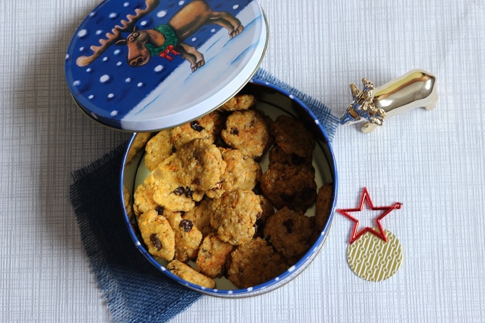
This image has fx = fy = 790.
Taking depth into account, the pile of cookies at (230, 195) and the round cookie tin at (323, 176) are 86 millimeters apart.
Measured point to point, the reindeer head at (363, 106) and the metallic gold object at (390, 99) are 28 millimeters apart.
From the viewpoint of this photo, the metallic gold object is 686 millimeters away.
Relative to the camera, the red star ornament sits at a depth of 708 millimeters.
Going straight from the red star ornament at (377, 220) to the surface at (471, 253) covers 90 millimeters.
